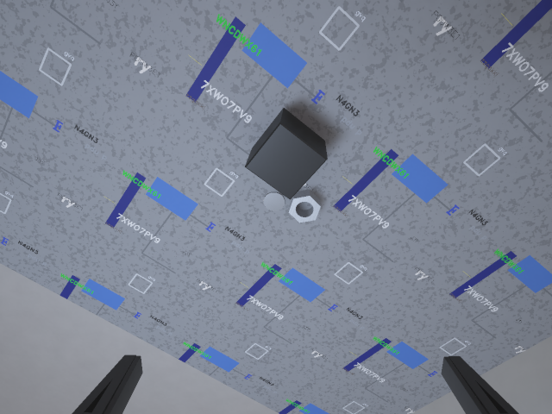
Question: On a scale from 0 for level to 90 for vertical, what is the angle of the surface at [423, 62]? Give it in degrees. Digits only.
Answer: 0

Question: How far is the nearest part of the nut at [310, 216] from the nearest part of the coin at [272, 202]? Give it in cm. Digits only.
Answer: 0.6

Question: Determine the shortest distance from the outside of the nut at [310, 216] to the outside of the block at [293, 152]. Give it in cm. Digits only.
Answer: 1.9

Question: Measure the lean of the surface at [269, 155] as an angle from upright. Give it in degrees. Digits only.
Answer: 90

